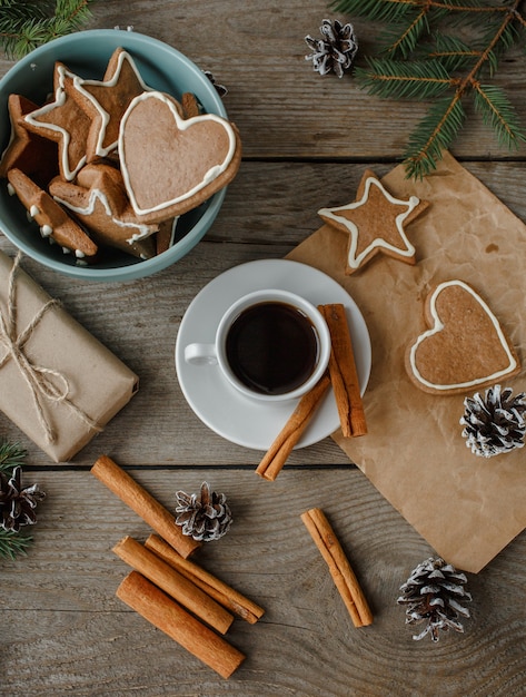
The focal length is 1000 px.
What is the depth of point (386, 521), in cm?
66.6
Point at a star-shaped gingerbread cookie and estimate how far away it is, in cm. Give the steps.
Position in the image: (62, 124)
Opposite edges: (56, 64), (71, 179)
Span in the image = sqrt((71 - 56)**2 + (179 - 64)**2) = 116 px
Physical span ~ 6.9 cm
Depth = focal length * physical span / span in the image = 1000 * 6.9 / 116 = 59.5 cm
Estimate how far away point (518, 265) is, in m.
0.665
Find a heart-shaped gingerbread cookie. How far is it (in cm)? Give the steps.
Position in the image: (174, 156)
Opposite edges: (119, 131), (228, 182)
Span in the image = sqrt((228 - 119)**2 + (182 - 131)**2) = 120 px
Physical span ~ 6.9 cm
Depth = focal length * physical span / span in the image = 1000 * 6.9 / 120 = 57.5 cm
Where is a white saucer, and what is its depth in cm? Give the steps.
Position in the image: (227, 398)
Opposite edges: (222, 435), (298, 264)
Span in the image = sqrt((298 - 222)**2 + (435 - 264)**2) = 187 px
Physical span ~ 12.0 cm
Depth = focal length * physical span / span in the image = 1000 * 12.0 / 187 = 64.2 cm
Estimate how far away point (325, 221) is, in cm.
66.0
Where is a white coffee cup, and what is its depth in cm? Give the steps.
Position in the image: (267, 341)
Opposite edges: (184, 352), (329, 341)
Span in the image = sqrt((329 - 184)**2 + (352 - 341)**2) = 145 px
Physical span ~ 9.3 cm
Depth = focal length * physical span / span in the image = 1000 * 9.3 / 145 = 64.1 cm
